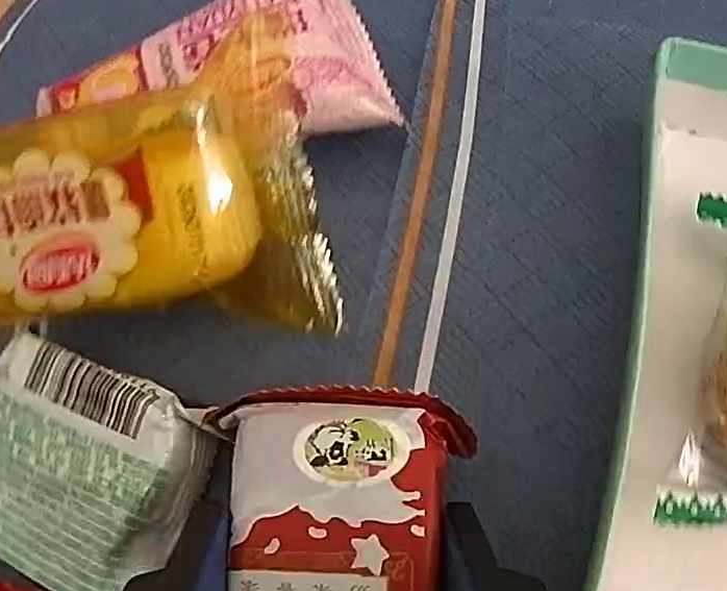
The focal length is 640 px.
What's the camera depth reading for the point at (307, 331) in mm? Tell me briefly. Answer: That's 152 millimetres.
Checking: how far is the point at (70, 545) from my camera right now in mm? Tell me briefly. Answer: Around 115 millimetres.
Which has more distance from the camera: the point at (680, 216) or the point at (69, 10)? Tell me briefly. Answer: the point at (69, 10)
